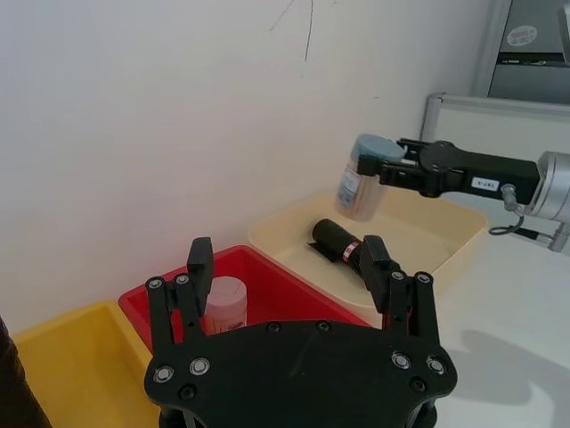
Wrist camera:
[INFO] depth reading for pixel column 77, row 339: 15.9 inches
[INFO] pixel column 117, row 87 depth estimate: 15.2 inches
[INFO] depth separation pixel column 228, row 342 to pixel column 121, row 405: 10.4 inches
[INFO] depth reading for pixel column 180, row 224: 19.6 inches
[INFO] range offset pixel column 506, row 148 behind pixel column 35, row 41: 17.3 inches
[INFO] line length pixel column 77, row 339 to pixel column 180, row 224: 7.3 inches
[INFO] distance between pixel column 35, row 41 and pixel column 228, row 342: 14.3 inches
